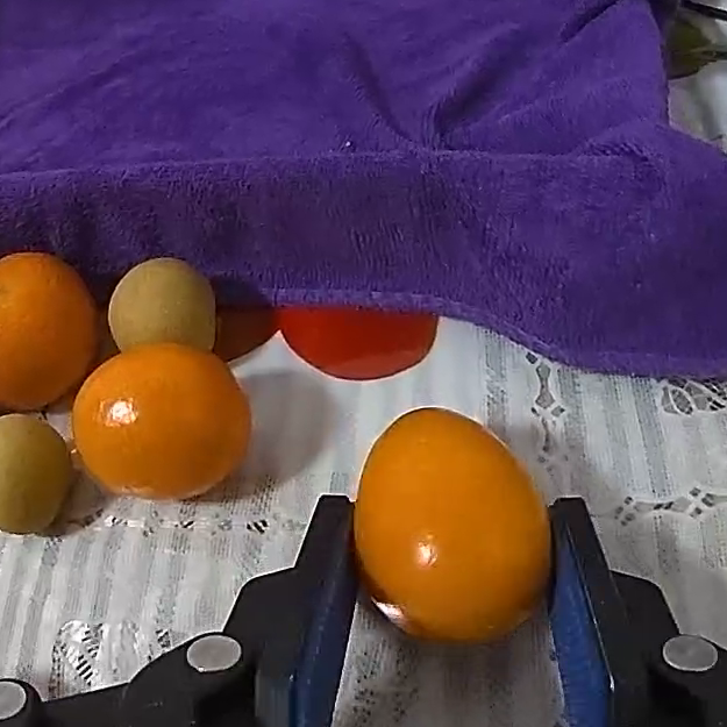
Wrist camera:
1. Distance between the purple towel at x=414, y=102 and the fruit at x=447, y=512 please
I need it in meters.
roughly 0.151 m
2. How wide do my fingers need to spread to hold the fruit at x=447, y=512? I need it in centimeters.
roughly 3.0 cm
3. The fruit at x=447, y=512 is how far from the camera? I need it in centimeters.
roughly 10.4 cm
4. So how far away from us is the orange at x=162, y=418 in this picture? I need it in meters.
roughly 0.126 m
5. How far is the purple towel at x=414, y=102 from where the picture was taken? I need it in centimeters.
roughly 21.7 cm
